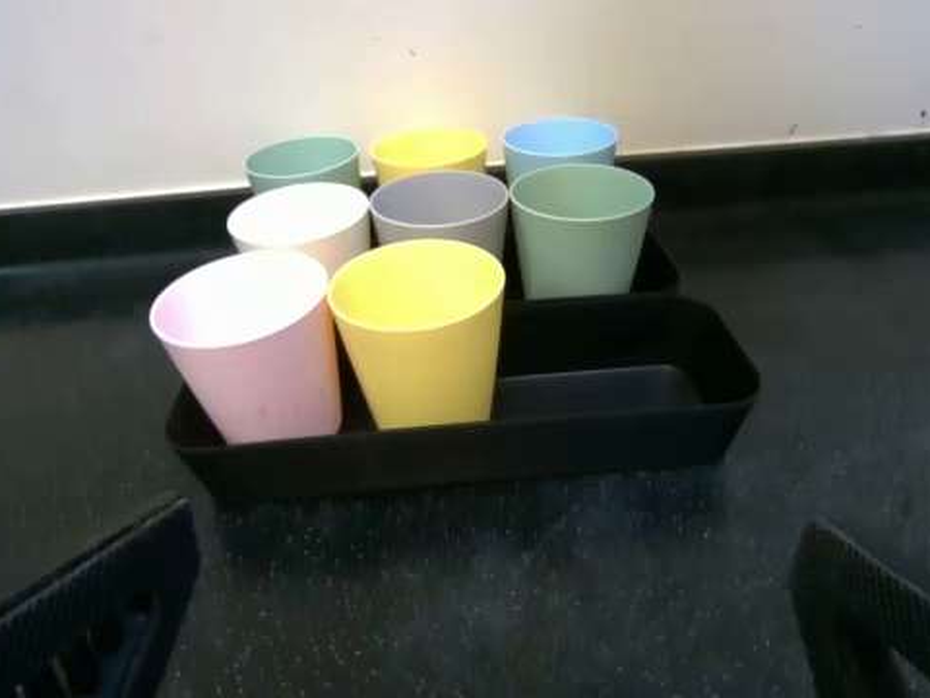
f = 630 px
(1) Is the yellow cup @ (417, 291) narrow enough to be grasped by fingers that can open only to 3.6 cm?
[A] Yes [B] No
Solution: B
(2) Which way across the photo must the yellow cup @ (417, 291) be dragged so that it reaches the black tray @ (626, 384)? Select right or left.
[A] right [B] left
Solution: A
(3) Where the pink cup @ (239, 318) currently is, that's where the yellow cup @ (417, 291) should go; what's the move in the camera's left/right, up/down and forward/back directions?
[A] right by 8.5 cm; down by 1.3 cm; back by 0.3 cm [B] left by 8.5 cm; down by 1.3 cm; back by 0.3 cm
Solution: B
